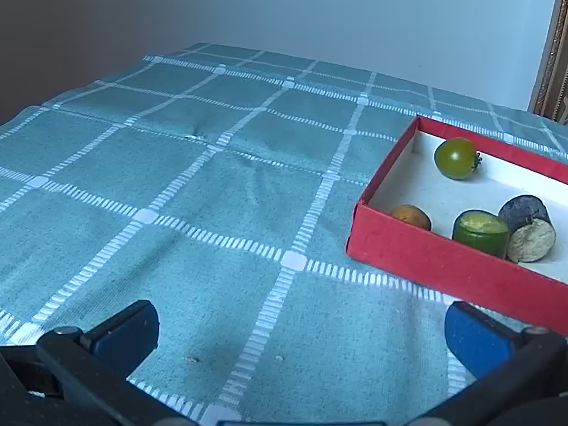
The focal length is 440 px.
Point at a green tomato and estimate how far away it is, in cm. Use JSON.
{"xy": [456, 156], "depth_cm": 33.1}
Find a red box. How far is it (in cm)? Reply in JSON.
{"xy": [381, 241], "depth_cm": 22.2}
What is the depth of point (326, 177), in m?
0.321
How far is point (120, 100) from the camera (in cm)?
40.2
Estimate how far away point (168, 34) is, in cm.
80.3
